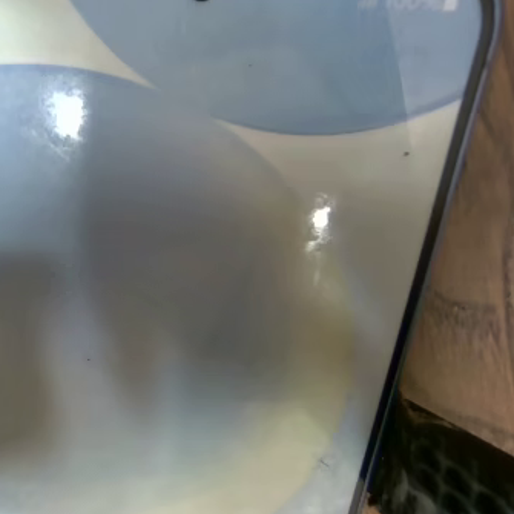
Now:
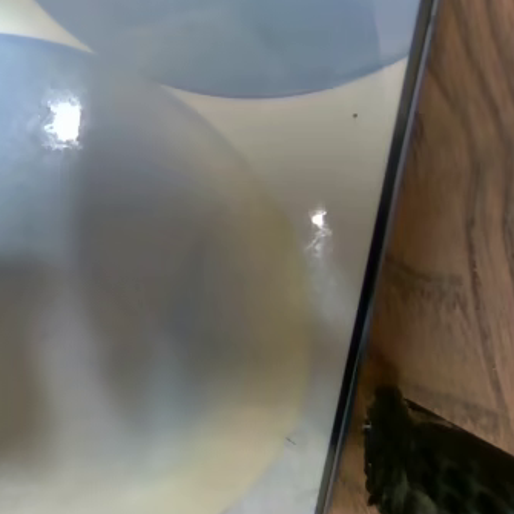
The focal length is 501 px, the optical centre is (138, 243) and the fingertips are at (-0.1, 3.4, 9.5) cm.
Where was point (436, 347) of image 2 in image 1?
[467, 373]
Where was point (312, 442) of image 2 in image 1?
[344, 465]
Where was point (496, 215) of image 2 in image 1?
out of view
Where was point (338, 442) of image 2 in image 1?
[369, 466]
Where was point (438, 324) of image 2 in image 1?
[470, 351]
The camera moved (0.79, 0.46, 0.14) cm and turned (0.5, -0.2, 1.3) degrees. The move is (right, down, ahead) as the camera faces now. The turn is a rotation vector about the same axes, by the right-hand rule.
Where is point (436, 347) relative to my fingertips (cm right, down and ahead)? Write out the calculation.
In image 1: (467, 373)
Lens distortion: small
With the camera's turn undone = (467, 373) rotated by (-0.5, 0.2, -1.3) degrees = (473, 370)
Shift in x = 473 - 436 = 37 px
Pixels from centre = 473 - 138 = 335 px
Depth = (focal length · move right - pixels from centre · move ahead) / shift = (501 · 0.79 - 335 · 0.14) / 37 = (395.79 - 46.9) / 37 = 348.89 / 37 = 9.4 cm
Right of the camera = (x - centre x) · depth / focal length = (436 - 138) · 9.4 / 501 = 5.6 cm
Down from the camera = (y - centre y) · depth / focal length = (347 - 243) · 9.4 / 501 = 2.0 cm
From the fingertips = (right, down, depth) - fingertips = (5.6, 2.0, 9.4) - (-0.1, 3.4, 9.5) = (5.7, -1.4, -0.1) cm
Would the fingertips close on that exact spot? no
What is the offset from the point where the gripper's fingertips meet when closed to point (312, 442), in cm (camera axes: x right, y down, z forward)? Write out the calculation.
In image 1: (344, 465)
Lens distortion: small
With the camera's turn undone = (344, 465) rotated by (-0.5, 0.2, -1.3) degrees = (352, 466)
Shift in x = 352 - 312 = 40 px
Pixels from centre = 352 - 138 = 214 px
Depth = (focal length · move right - pixels from centre · move ahead) / shift = (501 · 0.79 - 214 · 0.14) / 40 = (395.79 - 29.96) / 40 = 365.83 / 40 = 9.1 cm
Right of the camera = (x - centre x) · depth / focal length = (312 - 138) · 9.1 / 501 = 3.2 cm
Down from the camera = (y - centre y) · depth / focal length = (442 - 243) · 9.1 / 501 = 3.6 cm
From the fingertips = (right, down, depth) - fingertips = (3.2, 3.6, 9.1) - (-0.1, 3.4, 9.5) = (3.3, 0.2, -0.4) cm
Would the fingertips close on that exact spot? maybe
